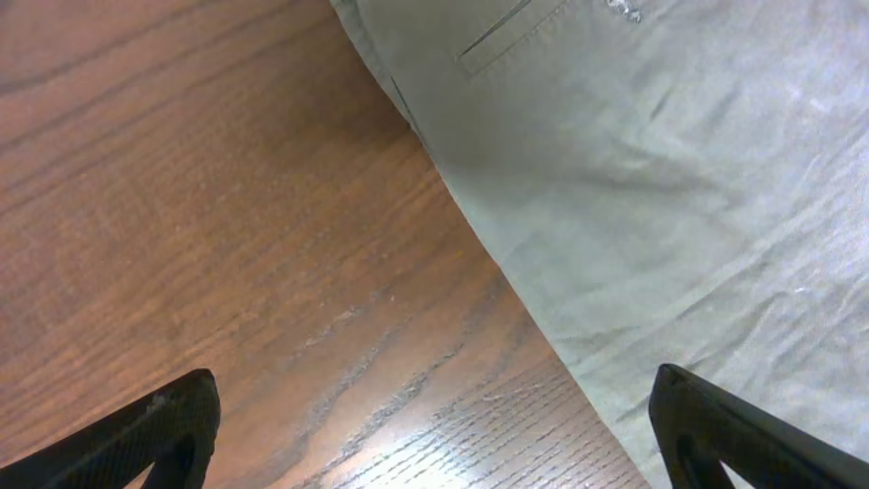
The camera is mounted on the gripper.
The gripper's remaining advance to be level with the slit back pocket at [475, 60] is 0.135 m.
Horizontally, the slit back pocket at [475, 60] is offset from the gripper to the right.
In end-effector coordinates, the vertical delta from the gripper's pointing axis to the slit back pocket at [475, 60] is 0.064 m up.
